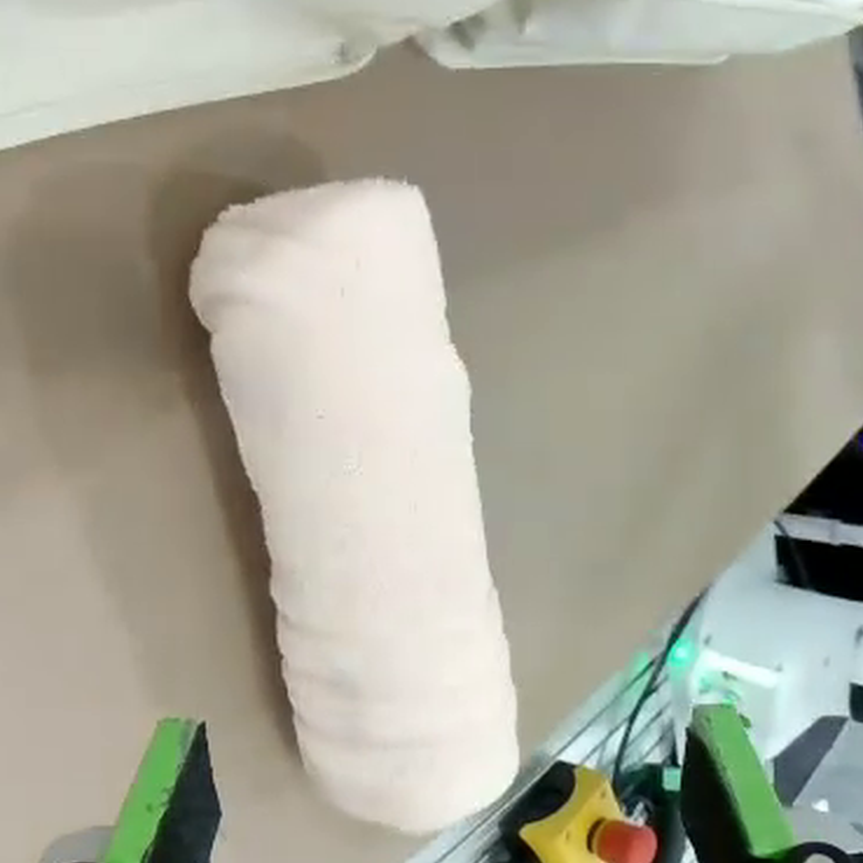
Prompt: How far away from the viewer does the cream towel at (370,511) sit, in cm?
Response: Roughly 24.0 centimeters from the viewpoint.

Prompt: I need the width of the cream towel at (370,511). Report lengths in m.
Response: About 0.066 meters.

